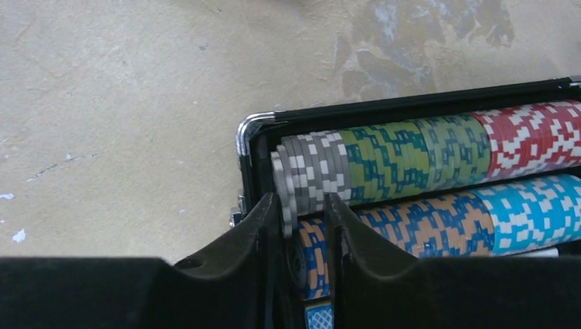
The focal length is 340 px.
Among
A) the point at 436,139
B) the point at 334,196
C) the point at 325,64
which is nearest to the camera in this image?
the point at 334,196

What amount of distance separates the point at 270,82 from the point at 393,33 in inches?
3.17

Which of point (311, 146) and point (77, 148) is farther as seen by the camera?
point (77, 148)

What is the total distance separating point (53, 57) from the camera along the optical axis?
0.574 ft

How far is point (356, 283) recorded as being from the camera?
0.214ft

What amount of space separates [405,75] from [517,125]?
6.8 centimetres

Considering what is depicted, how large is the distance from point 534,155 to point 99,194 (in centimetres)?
23.0

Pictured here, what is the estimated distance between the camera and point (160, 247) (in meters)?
0.19

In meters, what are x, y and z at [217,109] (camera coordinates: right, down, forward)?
(-0.040, -0.031, 0.189)

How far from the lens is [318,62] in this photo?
0.20 m

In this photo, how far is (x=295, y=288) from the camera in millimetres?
166

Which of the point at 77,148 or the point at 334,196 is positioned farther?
the point at 77,148

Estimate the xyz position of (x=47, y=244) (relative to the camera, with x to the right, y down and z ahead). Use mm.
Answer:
(-128, 42, 182)

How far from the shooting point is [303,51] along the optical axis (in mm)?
193

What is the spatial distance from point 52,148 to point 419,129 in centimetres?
18.8

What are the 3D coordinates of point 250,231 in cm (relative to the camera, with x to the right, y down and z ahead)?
(-1.1, 1.9, 9.8)

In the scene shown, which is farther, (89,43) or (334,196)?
(89,43)

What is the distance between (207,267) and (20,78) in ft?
0.56

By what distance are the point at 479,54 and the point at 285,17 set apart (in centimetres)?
12.6

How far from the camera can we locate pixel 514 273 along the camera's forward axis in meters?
0.03

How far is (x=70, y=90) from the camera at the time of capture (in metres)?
0.18

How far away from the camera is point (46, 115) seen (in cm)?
17.7

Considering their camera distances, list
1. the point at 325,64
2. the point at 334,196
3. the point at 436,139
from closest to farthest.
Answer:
the point at 334,196, the point at 436,139, the point at 325,64
